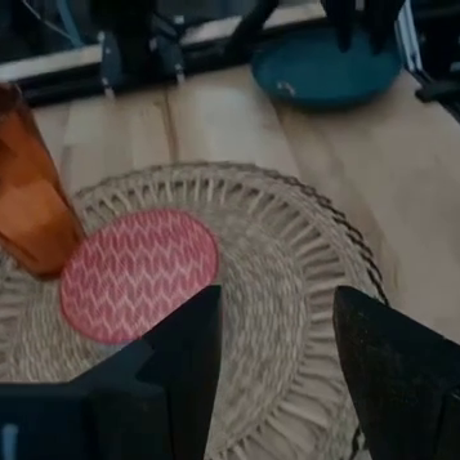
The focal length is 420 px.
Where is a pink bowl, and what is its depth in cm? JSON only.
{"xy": [146, 263], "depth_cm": 31.6}
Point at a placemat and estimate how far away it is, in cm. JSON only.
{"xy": [294, 251], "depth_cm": 37.9}
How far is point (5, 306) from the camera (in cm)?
37.7
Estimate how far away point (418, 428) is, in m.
0.07
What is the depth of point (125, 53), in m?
0.60
